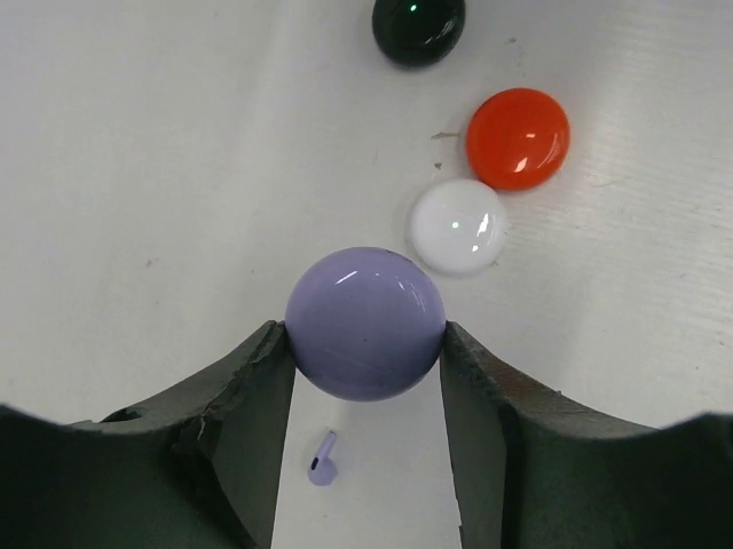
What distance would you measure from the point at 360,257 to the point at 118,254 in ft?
0.851

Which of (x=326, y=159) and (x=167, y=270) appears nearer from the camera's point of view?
(x=326, y=159)

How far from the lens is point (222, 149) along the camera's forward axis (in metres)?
0.288

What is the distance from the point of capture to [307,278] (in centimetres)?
13.3

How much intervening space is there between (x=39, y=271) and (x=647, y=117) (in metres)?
0.418

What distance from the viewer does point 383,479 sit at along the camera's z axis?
26.0 cm

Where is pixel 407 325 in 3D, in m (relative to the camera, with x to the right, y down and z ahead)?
(0.011, 0.013, 0.129)

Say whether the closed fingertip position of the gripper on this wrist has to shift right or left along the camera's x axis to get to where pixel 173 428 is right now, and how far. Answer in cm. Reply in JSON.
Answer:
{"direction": "left", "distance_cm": 2.7}

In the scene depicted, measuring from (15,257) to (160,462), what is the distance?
0.394 metres

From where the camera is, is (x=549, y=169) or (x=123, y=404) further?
(x=123, y=404)

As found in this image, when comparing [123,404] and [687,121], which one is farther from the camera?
[123,404]

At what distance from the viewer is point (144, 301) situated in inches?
12.33

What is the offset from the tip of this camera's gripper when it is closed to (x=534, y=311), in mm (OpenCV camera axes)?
(86, -1, 81)

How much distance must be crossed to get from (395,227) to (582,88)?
116mm

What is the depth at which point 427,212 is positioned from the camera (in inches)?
8.93

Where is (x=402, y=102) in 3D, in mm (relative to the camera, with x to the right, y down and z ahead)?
(20, -98, 249)

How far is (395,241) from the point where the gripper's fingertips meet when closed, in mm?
112

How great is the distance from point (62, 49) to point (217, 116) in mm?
151

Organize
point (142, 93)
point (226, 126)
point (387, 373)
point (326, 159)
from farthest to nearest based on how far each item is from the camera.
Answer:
point (142, 93) → point (226, 126) → point (326, 159) → point (387, 373)

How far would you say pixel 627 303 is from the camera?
0.216 metres

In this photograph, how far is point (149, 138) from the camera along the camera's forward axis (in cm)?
30.7

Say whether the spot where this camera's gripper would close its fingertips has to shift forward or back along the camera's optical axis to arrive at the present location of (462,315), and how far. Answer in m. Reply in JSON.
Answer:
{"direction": "forward", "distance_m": 0.093}

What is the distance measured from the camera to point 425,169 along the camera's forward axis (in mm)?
246

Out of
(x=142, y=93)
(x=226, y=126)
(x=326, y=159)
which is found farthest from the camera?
(x=142, y=93)

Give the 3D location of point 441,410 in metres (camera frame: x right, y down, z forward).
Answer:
(0.041, 0.072, 0.248)

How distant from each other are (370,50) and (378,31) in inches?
0.83

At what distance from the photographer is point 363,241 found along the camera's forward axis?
259mm
